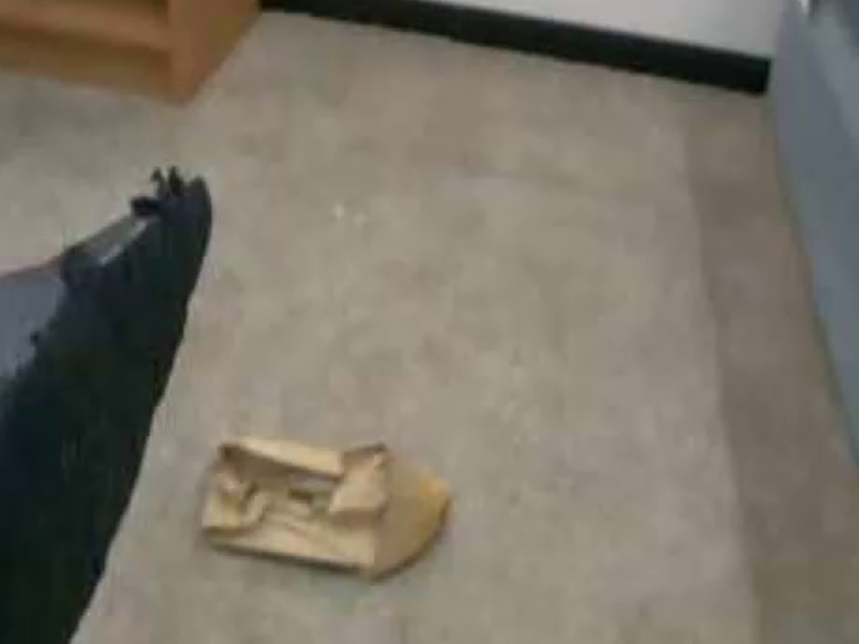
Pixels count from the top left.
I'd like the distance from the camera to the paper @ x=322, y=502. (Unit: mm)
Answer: About 675 millimeters from the camera.
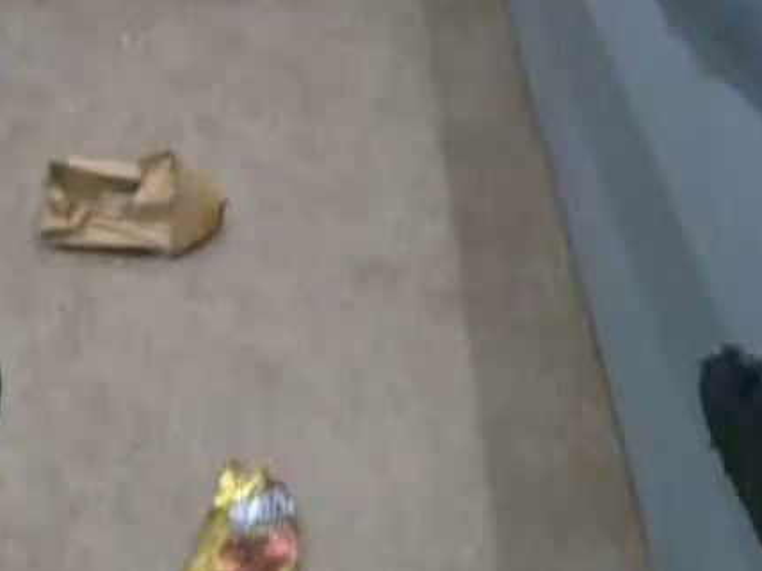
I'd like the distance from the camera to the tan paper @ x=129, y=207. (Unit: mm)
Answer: About 851 millimeters from the camera.
